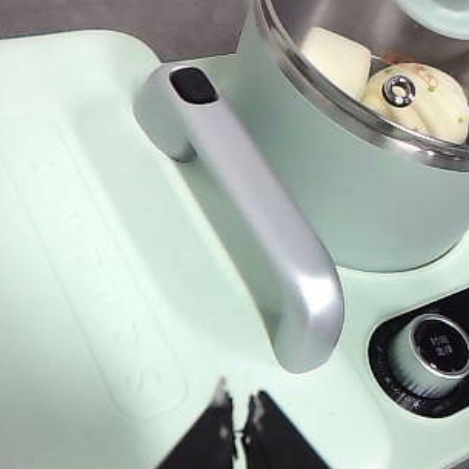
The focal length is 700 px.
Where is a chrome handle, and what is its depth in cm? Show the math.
Pixel: (180, 113)
Opposite edges: (162, 65), (330, 351)
Size in the image = √((330 − 162)² + (351 − 65)²) = 332 px
Actual size ≈ 13.7 cm
Depth = focal length × actual size / size in the image = 700 × 13.7 / 332 = 28.9 cm
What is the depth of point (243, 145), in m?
0.28
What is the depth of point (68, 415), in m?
0.23
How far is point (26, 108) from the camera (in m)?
0.31
